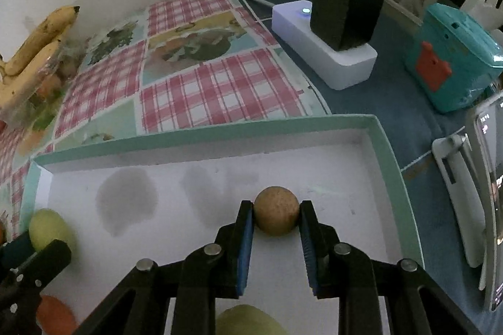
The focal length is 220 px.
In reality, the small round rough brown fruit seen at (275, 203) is two centimetres wide.
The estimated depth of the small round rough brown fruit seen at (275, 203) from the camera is eleven centimetres.
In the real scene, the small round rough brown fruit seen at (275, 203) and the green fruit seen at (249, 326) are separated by six centimetres, point to point.
